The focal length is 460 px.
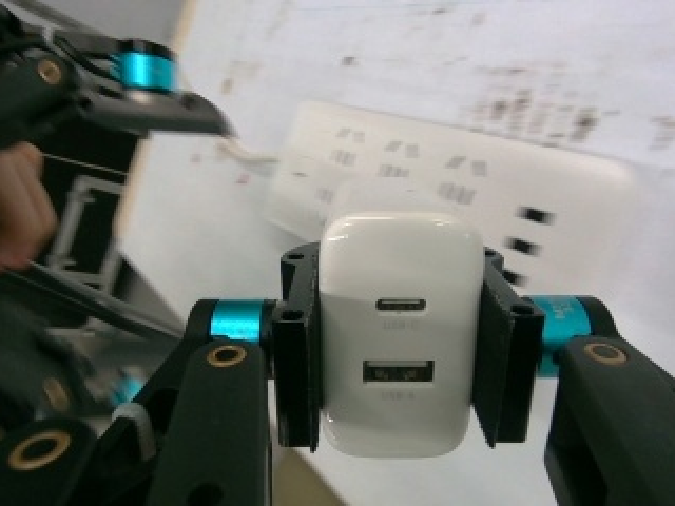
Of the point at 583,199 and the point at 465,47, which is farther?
the point at 465,47

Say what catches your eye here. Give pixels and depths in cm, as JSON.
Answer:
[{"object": "white charger", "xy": [401, 334], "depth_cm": 8.6}]

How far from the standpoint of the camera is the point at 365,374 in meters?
0.088

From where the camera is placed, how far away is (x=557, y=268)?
0.594 feet

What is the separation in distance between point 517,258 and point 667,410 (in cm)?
14.1

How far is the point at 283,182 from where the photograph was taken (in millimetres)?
311

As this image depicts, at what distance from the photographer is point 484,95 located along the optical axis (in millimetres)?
250

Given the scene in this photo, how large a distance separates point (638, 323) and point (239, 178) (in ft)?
1.036

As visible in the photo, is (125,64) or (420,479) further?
(420,479)

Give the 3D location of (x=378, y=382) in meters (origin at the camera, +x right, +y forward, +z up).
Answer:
(0.008, 0.089, -0.025)

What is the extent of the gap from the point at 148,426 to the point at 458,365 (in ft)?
0.180

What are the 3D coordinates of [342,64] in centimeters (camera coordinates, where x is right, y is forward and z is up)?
(0.4, 33.5, 13.8)

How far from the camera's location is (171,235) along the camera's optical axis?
18.66 inches

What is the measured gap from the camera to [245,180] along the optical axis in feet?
1.295

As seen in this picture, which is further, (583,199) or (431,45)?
(431,45)

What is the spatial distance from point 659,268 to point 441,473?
138mm

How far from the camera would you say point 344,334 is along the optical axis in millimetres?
86

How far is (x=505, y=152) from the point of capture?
0.205m
